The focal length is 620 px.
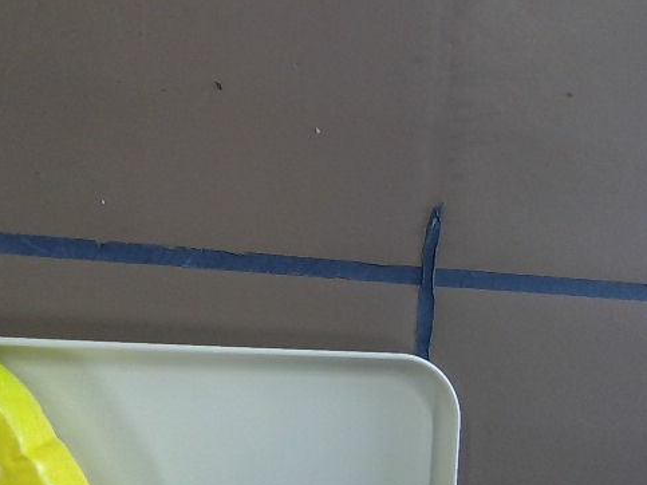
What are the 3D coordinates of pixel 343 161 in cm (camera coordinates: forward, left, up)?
(32.9, -1.1, 4.3)

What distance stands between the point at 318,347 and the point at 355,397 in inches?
1.28

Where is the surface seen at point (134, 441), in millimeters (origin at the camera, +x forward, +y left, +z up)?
(303, 91, -96)

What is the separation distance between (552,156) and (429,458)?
0.182 meters

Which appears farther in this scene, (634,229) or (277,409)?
(634,229)

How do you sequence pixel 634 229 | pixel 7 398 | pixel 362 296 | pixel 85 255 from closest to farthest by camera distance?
pixel 7 398, pixel 85 255, pixel 362 296, pixel 634 229

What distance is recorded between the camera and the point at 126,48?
1.029ft

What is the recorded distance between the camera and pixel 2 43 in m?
0.304

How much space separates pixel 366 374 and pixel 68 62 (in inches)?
8.35

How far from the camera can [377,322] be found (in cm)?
32.8

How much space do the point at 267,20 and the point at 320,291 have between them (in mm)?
142

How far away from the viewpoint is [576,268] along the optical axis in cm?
34.9

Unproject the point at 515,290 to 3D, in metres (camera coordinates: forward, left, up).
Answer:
(0.342, -0.107, -0.027)

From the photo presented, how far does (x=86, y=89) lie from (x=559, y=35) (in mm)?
257

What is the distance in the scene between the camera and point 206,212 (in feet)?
1.037

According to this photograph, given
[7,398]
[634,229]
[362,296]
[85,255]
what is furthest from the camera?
[634,229]

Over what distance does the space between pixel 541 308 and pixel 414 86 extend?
0.143 metres

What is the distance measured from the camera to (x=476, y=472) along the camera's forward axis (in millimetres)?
333

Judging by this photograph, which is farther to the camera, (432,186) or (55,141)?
(432,186)

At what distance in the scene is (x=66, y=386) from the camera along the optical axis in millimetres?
300

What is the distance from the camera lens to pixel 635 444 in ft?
1.150

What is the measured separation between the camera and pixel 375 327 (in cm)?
32.8

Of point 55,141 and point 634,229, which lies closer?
point 55,141
